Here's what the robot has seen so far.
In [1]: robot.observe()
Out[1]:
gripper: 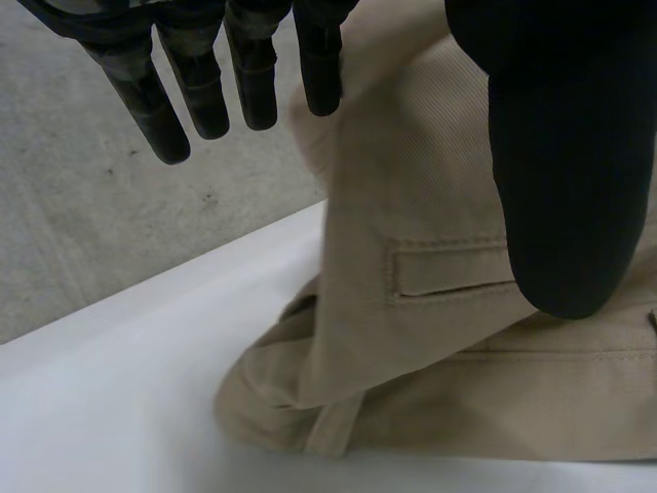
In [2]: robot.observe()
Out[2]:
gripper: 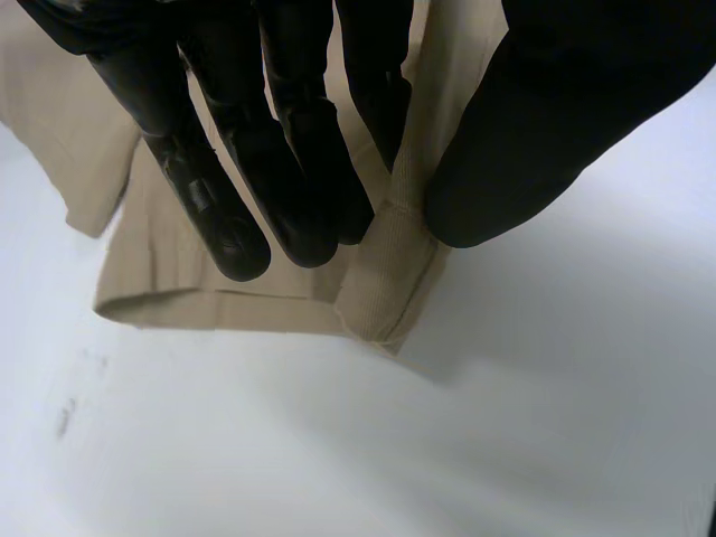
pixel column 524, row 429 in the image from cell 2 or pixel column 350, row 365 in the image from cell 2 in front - Pixel column 524, row 429 in the image from cell 2
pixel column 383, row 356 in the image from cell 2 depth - 218 millimeters
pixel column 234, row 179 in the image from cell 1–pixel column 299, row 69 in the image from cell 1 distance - 229 millimeters
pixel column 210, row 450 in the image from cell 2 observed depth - 238 millimeters
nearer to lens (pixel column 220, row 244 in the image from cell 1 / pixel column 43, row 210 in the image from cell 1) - Pixel column 43, row 210 in the image from cell 1
